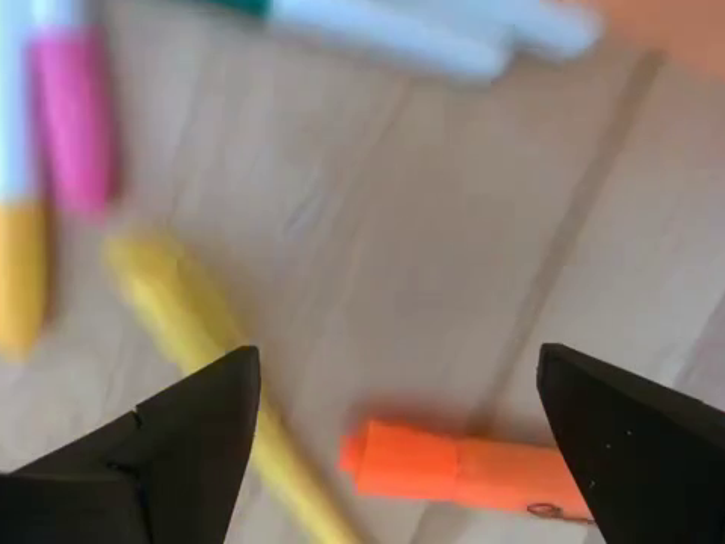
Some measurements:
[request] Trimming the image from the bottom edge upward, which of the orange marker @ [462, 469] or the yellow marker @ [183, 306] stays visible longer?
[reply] The yellow marker
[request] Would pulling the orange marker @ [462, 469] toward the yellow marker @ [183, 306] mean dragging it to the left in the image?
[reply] Yes
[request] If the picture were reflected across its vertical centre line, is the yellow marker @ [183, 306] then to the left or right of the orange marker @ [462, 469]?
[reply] Right
